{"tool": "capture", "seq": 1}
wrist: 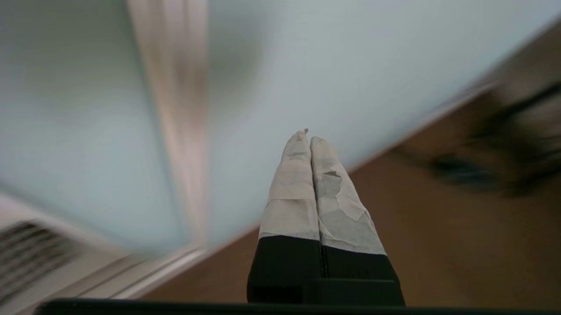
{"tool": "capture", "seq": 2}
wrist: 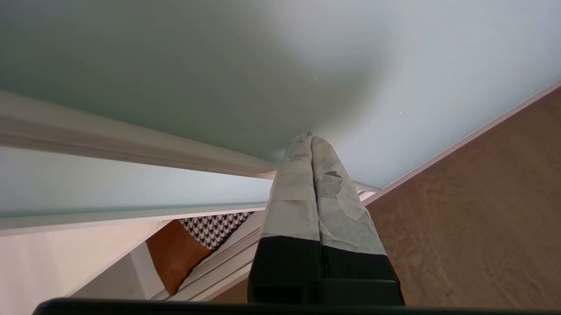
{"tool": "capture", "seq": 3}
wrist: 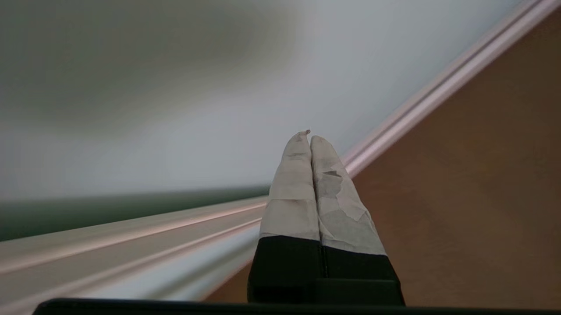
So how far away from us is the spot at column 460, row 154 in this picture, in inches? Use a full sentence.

The depth of the spot at column 460, row 154 is 29 inches.

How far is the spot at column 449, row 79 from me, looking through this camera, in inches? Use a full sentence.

The estimated depth of the spot at column 449, row 79 from the camera is 28 inches.

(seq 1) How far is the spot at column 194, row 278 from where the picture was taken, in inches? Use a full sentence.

The estimated depth of the spot at column 194, row 278 from the camera is 32 inches.

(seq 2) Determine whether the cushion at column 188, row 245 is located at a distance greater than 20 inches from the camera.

yes

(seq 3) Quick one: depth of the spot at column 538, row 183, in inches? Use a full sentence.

In camera coordinates, the spot at column 538, row 183 has a depth of 27 inches.

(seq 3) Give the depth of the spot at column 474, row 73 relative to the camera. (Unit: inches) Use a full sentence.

Relative to the camera, the spot at column 474, row 73 sits at a depth of 29 inches.

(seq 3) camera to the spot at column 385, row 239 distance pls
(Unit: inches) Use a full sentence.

The spot at column 385, row 239 lies at roughly 30 inches from the camera.

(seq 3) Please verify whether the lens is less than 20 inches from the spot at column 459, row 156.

no

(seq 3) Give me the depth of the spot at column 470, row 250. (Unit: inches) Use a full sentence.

Along the camera's viewing axis, the spot at column 470, row 250 is 28 inches out.

